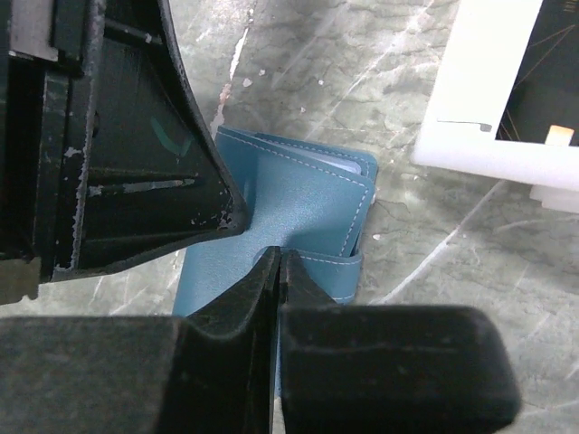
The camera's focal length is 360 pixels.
Q1. How far must I push the gripper forward so the fingertips line up with the thin black VIP credit card?
A1. 42 millimeters.

Q2. Which way, and how far, should the hand shift sideways to be centered on the card holder at (308, 199)?
A2. 8 millimeters right.

Q3. left or right to line up w/ the thin black VIP credit card?
A3. Right.

